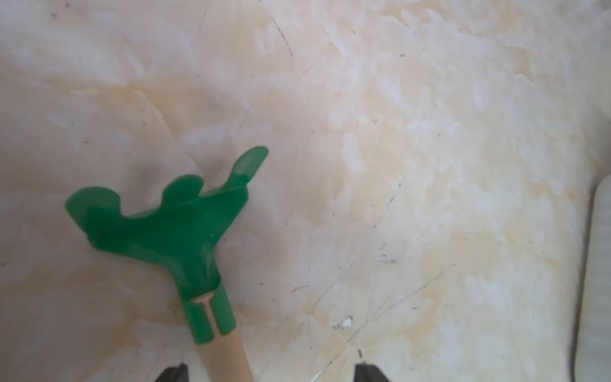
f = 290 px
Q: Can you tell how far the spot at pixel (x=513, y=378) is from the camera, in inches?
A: The camera is 9 in from the spot at pixel (x=513, y=378).
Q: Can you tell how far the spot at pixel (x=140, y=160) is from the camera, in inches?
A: The camera is 5 in from the spot at pixel (x=140, y=160).
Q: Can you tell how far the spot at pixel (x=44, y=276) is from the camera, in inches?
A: The camera is 4 in from the spot at pixel (x=44, y=276).
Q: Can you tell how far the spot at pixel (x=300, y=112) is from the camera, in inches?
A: The camera is 7 in from the spot at pixel (x=300, y=112).
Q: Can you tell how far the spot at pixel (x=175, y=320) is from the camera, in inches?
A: The camera is 5 in from the spot at pixel (x=175, y=320).
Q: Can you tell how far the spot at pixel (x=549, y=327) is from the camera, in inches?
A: The camera is 10 in from the spot at pixel (x=549, y=327).
